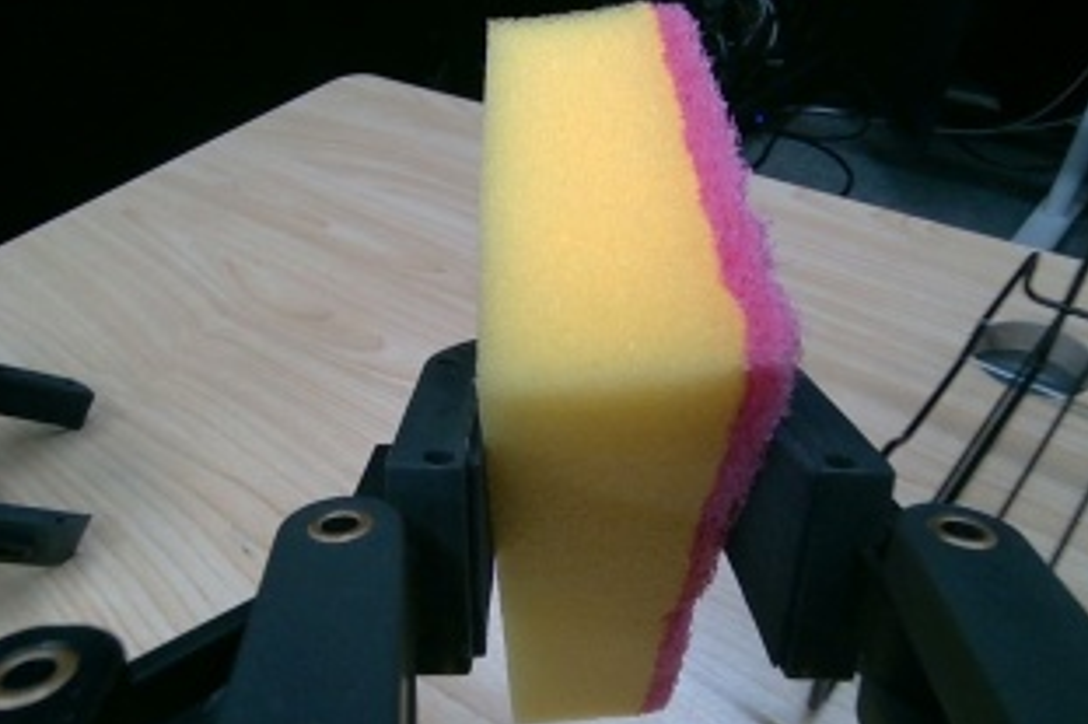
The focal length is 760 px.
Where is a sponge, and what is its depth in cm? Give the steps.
Location: (634, 313)
Edge pixels: (481, 363), (792, 363)
Size in pixels = 792 − 481 = 311 px
Physical size ≈ 3.0 cm
Depth = focal length × physical size ÷ size in pixels = 760 × 3.0 ÷ 311 = 7.3 cm
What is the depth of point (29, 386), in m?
0.34
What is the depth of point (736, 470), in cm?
8.0
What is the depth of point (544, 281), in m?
0.08
